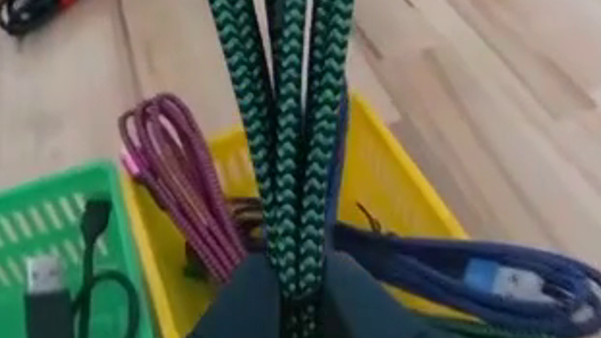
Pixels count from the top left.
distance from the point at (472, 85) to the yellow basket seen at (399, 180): 0.13 m.
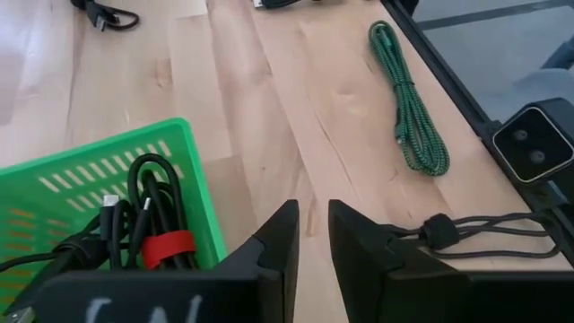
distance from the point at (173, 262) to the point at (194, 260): 0.01 m.
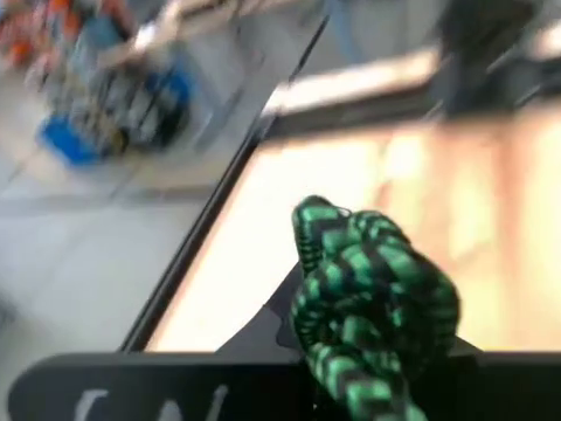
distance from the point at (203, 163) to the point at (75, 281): 1.10 m.
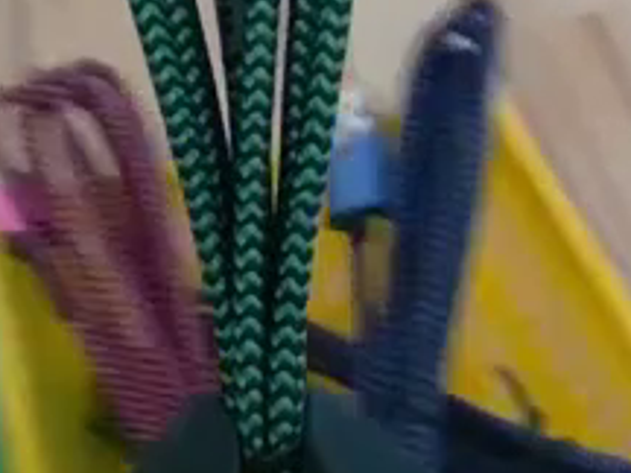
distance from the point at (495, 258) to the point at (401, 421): 0.06 m.
